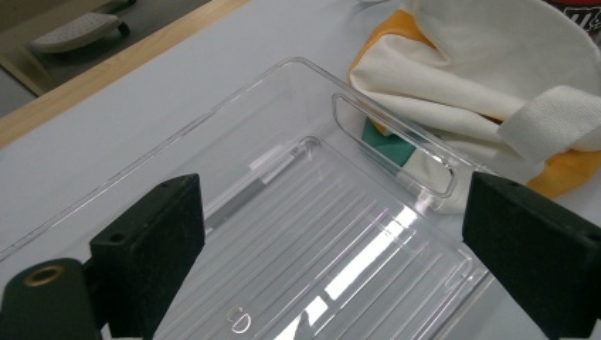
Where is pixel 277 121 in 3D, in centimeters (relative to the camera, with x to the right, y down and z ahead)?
(-1.9, -4.3, 27.0)

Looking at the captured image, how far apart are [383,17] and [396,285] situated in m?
0.280

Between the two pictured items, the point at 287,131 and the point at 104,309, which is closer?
the point at 104,309

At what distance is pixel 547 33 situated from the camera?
0.170 m

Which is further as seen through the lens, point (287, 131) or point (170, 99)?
point (170, 99)

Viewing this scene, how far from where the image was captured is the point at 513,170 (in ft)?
0.586

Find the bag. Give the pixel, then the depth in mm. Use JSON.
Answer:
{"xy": [495, 78], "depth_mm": 198}

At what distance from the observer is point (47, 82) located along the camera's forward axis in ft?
4.403

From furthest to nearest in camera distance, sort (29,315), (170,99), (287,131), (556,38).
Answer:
(170,99) > (287,131) > (556,38) > (29,315)

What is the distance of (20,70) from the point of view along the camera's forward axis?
1.095 m

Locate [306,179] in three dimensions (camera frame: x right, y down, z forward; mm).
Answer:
(6, 7, 232)

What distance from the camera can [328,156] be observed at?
241 millimetres

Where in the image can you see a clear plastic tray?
[298,213]

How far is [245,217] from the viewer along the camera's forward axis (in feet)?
0.729

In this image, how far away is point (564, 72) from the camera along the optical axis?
0.174 metres

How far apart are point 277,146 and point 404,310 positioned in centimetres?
15.0

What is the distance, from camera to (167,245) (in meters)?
0.076

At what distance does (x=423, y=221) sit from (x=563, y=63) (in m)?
0.120

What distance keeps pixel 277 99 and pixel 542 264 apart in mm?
245
